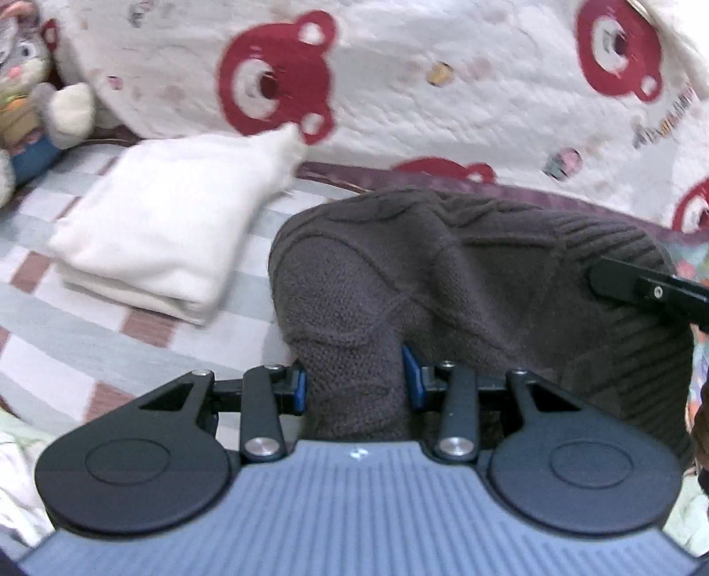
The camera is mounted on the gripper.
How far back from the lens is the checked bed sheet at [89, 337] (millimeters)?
around 290 millimeters
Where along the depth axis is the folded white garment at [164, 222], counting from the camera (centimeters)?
around 33.4 centimeters
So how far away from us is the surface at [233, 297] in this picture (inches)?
around 15.2 inches
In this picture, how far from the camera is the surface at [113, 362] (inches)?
around 11.2 inches
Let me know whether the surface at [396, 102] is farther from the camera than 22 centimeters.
yes
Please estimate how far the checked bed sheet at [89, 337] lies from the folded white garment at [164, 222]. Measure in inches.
around 6.7 inches
